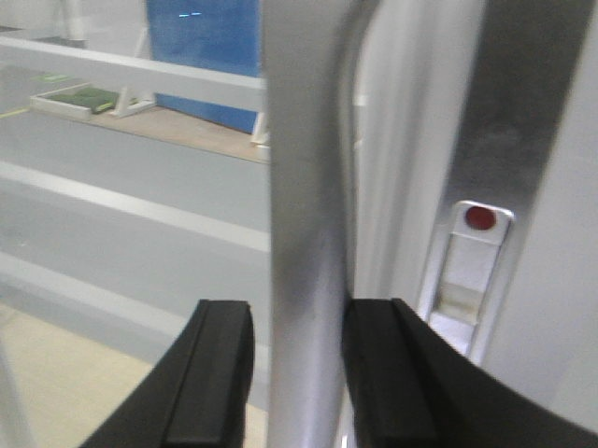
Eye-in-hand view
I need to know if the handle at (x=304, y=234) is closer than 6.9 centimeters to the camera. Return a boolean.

false

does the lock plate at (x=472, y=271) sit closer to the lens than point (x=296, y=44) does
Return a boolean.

false

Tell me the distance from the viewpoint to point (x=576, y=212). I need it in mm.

Roughly 179 millimeters from the viewpoint.

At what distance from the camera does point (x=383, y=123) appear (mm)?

It's roughly 198 millimeters from the lens.

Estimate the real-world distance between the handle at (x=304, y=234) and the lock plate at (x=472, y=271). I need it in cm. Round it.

12 centimeters

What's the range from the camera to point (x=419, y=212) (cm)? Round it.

21 centimeters or so.

